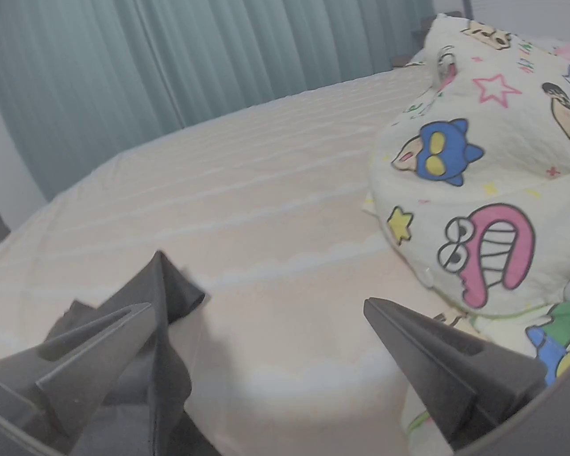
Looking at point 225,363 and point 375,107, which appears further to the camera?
point 375,107

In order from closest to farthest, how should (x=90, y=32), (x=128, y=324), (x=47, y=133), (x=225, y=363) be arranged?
(x=128, y=324), (x=225, y=363), (x=90, y=32), (x=47, y=133)

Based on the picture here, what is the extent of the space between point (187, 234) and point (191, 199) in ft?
0.274

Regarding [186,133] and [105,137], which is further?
[105,137]

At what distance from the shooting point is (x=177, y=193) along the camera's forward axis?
31.9 centimetres

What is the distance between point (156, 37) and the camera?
873 mm

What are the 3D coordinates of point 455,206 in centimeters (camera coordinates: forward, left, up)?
(10.8, -9.0, 0.8)

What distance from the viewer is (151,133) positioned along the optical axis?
121.8cm

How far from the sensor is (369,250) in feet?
0.522

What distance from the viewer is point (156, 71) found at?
99.6 centimetres

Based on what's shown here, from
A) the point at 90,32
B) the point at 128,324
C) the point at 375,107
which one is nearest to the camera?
the point at 128,324

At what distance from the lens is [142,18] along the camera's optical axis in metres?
0.792

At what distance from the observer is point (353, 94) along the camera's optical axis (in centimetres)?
59.0

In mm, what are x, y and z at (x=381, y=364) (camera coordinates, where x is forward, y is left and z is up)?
(102, -47, -66)

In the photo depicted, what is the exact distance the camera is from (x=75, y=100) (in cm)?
100.5

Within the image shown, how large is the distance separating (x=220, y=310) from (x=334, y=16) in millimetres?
1440

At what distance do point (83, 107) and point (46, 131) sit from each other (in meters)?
0.480

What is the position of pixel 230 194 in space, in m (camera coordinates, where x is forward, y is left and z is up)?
(0.273, 0.066, 0.040)

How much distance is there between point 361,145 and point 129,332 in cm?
31.1

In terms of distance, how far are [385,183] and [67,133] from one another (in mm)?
2028

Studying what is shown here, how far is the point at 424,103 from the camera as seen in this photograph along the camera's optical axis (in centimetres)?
16.1

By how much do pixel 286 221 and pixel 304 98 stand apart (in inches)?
26.75

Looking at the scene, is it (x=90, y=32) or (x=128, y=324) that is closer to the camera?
(x=128, y=324)
